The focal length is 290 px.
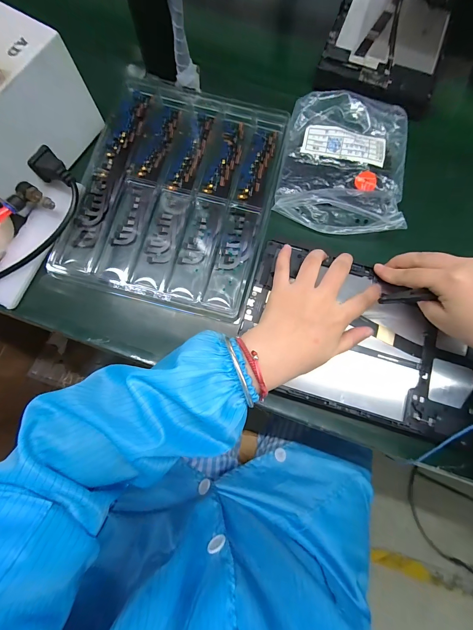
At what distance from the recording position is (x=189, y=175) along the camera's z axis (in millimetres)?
348

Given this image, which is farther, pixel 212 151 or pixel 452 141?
pixel 452 141

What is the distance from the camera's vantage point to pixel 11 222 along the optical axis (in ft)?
1.093

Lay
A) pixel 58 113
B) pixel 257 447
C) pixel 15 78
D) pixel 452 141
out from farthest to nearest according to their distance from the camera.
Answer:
pixel 257 447 > pixel 452 141 > pixel 58 113 > pixel 15 78

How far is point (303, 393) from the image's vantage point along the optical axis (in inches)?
10.84

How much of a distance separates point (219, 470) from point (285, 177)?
42.4cm

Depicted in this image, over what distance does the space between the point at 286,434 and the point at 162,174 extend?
0.444m

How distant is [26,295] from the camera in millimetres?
319

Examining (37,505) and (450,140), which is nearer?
(37,505)

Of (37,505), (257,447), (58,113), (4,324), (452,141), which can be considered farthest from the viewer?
(4,324)

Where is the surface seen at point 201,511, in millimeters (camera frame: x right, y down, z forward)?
(-39, 220, 320)

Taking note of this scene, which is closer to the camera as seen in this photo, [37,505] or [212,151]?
[37,505]

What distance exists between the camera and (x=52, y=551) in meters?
0.176

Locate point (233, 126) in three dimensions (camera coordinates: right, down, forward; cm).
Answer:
(-0.4, -24.1, 36.6)

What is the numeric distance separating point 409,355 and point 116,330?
0.305 m

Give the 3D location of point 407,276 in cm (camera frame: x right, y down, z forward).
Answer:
(15.9, -3.6, 26.6)

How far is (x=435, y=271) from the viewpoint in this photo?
24.7 cm

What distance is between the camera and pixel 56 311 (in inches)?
12.63

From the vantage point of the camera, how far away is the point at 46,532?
0.180m

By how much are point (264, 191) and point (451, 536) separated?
120.1 cm

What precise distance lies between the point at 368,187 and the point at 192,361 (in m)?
0.296

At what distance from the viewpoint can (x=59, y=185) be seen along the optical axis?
34.7 cm

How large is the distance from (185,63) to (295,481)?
578 mm
